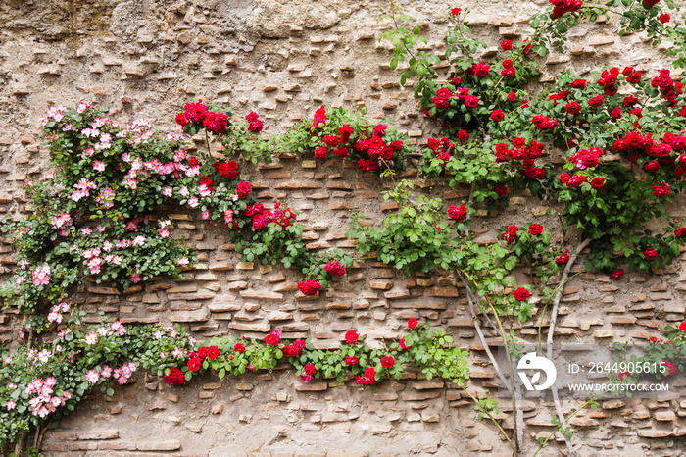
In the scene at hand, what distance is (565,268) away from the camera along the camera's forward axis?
3.03 metres

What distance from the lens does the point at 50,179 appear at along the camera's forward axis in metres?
3.11

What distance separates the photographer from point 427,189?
3.16 metres

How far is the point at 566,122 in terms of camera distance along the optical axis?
9.41ft

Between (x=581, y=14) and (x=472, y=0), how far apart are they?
0.78 meters

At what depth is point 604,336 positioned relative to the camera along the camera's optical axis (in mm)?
2984

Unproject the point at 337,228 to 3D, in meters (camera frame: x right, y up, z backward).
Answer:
(-0.04, 0.00, -3.15)

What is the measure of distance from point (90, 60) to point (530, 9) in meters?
3.43

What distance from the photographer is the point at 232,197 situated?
305 centimetres

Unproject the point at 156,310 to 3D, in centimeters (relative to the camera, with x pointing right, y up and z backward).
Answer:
(-140, -62, -311)

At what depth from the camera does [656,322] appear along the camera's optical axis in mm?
2994

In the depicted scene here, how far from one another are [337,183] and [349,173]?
127mm

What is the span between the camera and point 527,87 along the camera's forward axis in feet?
10.4

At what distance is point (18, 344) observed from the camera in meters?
3.12

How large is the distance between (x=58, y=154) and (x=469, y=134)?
3079mm

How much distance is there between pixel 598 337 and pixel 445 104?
6.61 feet

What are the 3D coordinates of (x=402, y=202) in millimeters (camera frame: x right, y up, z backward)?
(436, 191, -3041)

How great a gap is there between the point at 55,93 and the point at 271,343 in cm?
258
